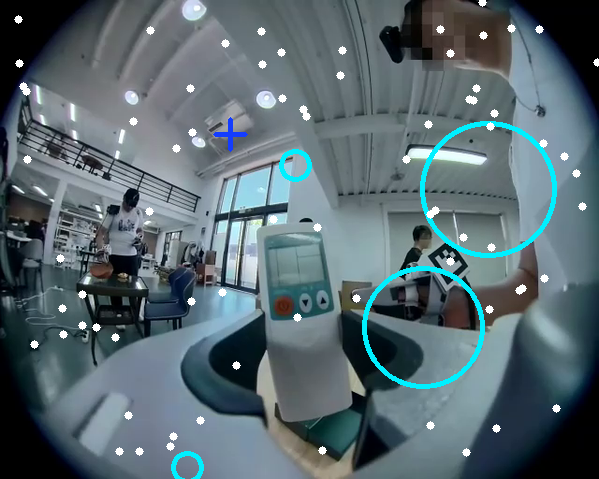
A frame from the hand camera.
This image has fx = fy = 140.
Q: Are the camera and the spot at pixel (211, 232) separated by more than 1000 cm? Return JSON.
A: {"answer": false}
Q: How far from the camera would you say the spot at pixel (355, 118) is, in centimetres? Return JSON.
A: {"answer_cm": 118}
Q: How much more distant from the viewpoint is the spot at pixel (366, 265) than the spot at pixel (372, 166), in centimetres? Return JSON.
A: {"answer_cm": 72}
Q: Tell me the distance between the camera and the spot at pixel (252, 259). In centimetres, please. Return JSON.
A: {"answer_cm": 400}
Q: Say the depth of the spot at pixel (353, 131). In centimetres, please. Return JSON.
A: {"answer_cm": 123}
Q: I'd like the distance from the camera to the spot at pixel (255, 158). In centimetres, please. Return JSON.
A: {"answer_cm": 424}
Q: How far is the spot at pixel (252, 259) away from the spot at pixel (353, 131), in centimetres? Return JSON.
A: {"answer_cm": 381}
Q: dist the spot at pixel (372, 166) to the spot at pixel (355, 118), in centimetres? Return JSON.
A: {"answer_cm": 101}
